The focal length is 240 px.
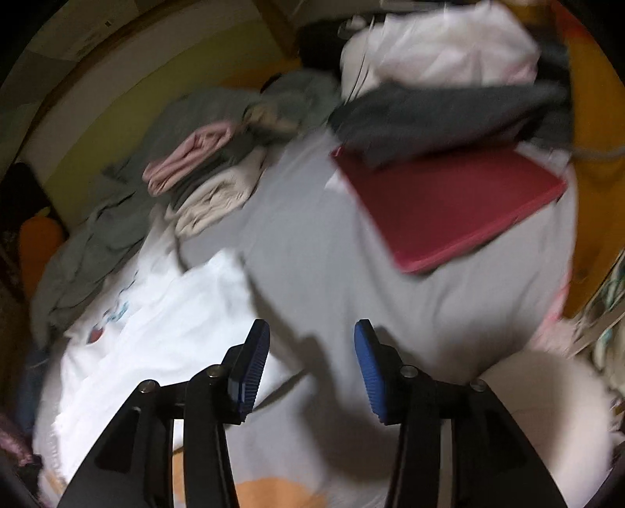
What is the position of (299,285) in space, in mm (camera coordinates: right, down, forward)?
(-9, 16, 175)

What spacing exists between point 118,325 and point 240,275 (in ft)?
0.82

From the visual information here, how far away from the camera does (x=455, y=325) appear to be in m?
0.11

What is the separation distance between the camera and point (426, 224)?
5.76 inches

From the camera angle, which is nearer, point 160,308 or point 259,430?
point 259,430

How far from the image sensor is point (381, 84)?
0.804 feet

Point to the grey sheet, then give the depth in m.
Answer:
[352,281], 0.156 m

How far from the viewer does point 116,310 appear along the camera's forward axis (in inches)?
11.69

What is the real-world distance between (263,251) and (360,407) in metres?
0.16

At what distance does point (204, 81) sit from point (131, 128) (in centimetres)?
39.7

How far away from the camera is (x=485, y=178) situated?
0.14m

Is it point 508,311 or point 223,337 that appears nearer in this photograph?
point 508,311

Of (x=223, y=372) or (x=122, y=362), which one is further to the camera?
(x=122, y=362)

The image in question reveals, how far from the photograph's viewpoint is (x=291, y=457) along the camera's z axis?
0.330 feet

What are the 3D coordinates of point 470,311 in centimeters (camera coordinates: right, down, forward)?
(9.0, 2.8, 11.3)

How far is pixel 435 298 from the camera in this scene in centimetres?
12.8

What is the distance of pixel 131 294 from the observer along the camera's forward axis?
30.1 centimetres

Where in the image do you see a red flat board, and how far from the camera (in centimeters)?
(449, 207), 14.5 centimeters

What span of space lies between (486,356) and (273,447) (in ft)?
0.42
